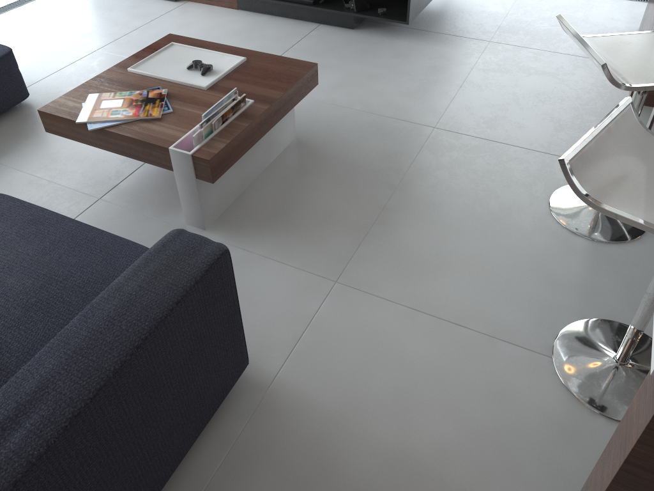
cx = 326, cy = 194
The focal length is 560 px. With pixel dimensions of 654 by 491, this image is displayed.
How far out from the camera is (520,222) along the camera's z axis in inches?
83.3

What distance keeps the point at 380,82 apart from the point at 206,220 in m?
1.37

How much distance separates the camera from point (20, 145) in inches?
102

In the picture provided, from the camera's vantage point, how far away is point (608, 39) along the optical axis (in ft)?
6.15

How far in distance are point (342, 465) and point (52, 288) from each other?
869mm

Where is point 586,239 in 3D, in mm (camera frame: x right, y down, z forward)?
(939, 160, 2041)

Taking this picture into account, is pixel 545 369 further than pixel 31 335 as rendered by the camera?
Yes

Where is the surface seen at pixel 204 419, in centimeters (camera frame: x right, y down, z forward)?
(-31, 57, 144)

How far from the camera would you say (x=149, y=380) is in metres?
1.17

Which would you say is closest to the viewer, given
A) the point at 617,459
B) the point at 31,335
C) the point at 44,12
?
the point at 617,459

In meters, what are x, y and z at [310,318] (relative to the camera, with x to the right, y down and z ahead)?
(-0.05, 0.39, 1.78)

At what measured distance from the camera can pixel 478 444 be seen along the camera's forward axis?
4.77 ft

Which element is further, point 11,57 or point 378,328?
point 11,57

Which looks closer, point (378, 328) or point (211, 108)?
point (378, 328)

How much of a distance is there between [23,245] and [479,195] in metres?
1.61

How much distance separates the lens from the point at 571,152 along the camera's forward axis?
48.5 inches

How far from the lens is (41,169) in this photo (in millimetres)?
2439

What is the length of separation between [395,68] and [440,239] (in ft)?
4.58

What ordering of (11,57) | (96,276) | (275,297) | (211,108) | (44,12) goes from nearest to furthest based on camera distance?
(96,276) < (275,297) < (211,108) < (11,57) < (44,12)

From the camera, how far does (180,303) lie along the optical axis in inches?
47.3

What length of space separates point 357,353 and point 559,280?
742mm

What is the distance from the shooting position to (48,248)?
5.23 ft

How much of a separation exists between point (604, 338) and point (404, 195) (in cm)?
88
